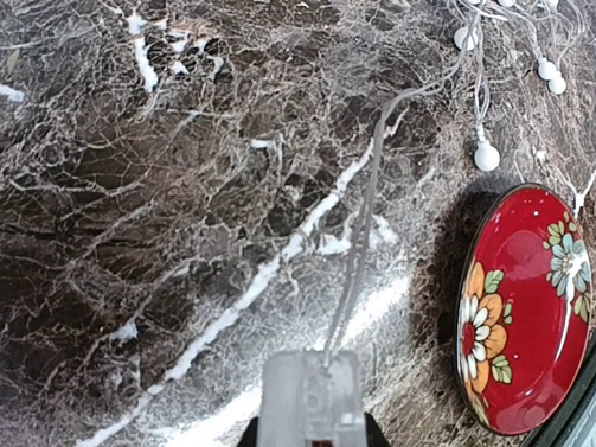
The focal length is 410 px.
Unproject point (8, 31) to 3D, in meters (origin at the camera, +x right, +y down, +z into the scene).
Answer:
(-0.122, -0.080, 0.128)

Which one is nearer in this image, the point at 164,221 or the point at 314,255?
the point at 164,221

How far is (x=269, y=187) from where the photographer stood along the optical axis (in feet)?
0.562

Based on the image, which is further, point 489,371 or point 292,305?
point 489,371

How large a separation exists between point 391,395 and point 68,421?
0.488 feet

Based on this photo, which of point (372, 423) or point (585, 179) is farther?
point (585, 179)

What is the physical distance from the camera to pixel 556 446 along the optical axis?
9.92 inches

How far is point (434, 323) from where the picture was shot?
20.3 cm

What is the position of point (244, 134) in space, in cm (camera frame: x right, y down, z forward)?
(-2.3, -3.8, 16.9)

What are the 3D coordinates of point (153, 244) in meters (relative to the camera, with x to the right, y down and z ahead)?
(-0.055, 0.008, 0.149)

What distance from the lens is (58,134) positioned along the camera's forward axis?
0.448ft

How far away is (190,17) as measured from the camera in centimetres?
16.2

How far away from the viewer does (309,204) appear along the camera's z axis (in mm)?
179

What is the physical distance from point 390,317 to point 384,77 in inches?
4.87

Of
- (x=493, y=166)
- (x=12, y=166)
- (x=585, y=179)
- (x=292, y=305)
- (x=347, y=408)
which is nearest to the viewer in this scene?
(x=347, y=408)

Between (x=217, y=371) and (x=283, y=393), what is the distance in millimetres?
88

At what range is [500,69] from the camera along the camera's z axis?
9.94 inches

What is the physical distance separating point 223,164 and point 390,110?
0.298 ft

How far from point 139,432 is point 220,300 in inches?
2.53

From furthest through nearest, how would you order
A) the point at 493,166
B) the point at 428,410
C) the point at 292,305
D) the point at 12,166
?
the point at 493,166 > the point at 428,410 > the point at 292,305 > the point at 12,166

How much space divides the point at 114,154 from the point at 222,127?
0.046 metres

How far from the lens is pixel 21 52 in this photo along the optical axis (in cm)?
13.0

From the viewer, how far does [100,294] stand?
139 mm
